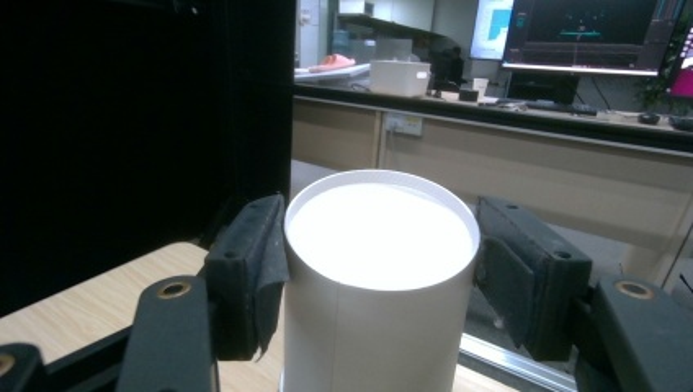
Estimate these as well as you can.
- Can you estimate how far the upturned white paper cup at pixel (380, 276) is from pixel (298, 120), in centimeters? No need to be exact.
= 188
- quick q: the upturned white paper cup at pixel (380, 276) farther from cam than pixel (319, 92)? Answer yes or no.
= no
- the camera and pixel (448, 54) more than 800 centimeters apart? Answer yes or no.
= no
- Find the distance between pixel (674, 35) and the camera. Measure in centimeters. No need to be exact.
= 141
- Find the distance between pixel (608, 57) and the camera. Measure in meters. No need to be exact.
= 1.46
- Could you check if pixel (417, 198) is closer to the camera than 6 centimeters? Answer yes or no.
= no
